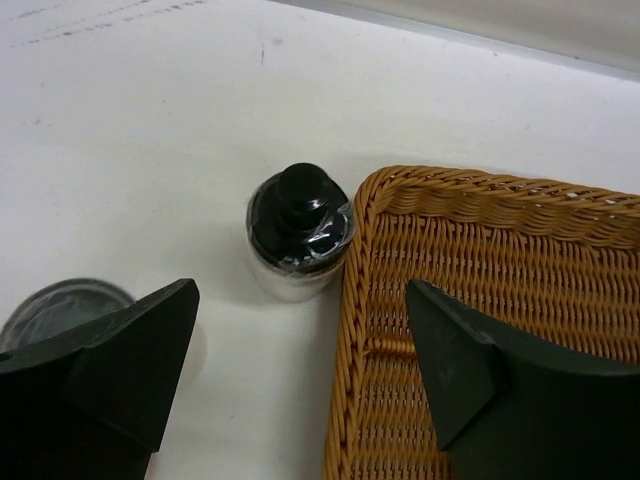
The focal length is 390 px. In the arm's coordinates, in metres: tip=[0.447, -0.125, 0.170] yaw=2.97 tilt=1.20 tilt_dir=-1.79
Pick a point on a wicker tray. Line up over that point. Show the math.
Wicker tray: at (538, 254)
Spot straight below the gripper: (282, 329)
Gap right in the picture ≈ 0.208 m
Gap up in the picture ≈ 0.060 m
Picture right, in the arm's axes = (cos(yaw), sin(yaw)) = (cos(2.97), sin(2.97)) = (-0.985, 0.171)
Picture up, in the arm's axes = (-sin(yaw), cos(yaw)) = (-0.171, -0.985)
Move = gap right × picture right + gap up × picture up = 0.208 × (-0.985, 0.171) + 0.060 × (-0.171, -0.985) = (-0.215, -0.024) m
New position = tip + move = (0.447, -0.125) + (-0.215, -0.024) = (0.232, -0.149) m
Length of the move = √((-0.215)² + (-0.024)²) = 0.216 m
Lined up before moving (within 0.02 m)? 0.216 ≥ 0.02, so no
